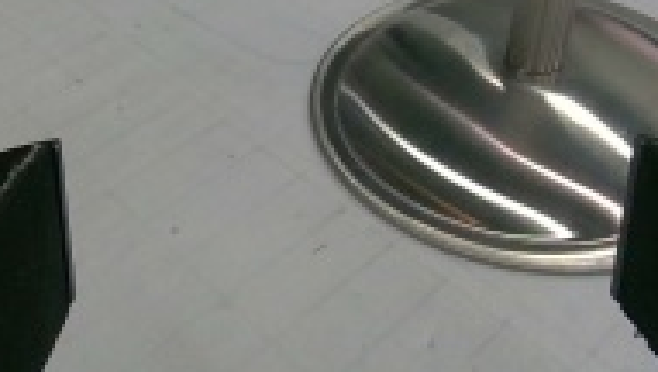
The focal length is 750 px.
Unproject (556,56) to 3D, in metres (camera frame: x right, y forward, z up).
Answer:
(0.074, 0.251, 0.043)

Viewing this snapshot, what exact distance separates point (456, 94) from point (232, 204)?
8.4 cm

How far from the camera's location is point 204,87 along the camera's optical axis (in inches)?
10.63

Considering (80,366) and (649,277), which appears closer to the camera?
(649,277)

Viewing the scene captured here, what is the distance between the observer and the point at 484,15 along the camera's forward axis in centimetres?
28.4

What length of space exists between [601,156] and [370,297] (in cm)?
8.5

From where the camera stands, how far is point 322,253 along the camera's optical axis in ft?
0.708

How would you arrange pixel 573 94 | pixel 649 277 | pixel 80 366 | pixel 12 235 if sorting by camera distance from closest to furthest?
1. pixel 12 235
2. pixel 649 277
3. pixel 80 366
4. pixel 573 94

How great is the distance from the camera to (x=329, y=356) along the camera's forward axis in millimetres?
192

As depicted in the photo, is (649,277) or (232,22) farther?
(232,22)

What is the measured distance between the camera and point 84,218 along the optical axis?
0.225m

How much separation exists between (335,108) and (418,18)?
0.059 m

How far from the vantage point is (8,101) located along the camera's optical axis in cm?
26.6

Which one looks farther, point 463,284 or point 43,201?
point 463,284

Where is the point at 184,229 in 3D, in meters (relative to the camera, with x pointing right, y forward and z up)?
(-0.044, 0.222, -0.013)

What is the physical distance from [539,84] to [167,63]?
0.134 meters

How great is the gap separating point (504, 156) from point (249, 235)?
81mm

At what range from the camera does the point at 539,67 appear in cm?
25.2

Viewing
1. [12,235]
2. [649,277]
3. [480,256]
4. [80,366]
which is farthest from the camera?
[480,256]

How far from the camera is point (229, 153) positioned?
0.245 m

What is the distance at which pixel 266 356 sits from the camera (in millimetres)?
192

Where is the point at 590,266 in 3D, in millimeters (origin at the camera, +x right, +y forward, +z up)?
(70, 209, -22)
